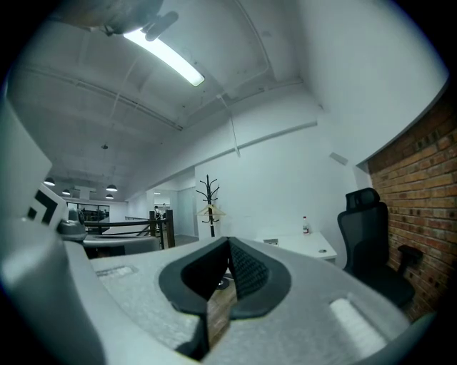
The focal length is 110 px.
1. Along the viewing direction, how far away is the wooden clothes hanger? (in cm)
158.9 centimeters
